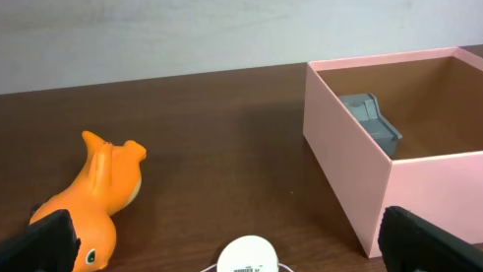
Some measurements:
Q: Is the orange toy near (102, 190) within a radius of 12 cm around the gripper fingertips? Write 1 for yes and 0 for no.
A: 0
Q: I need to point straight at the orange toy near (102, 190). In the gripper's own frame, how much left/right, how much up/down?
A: left: 11.2 cm, down: 11.2 cm
